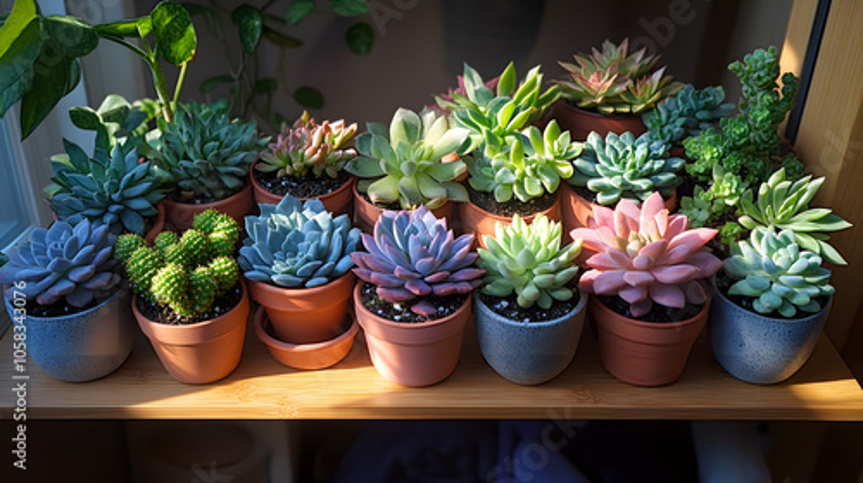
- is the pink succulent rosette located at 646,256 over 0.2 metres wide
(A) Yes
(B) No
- B
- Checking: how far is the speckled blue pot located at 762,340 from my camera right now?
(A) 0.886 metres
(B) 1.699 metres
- A
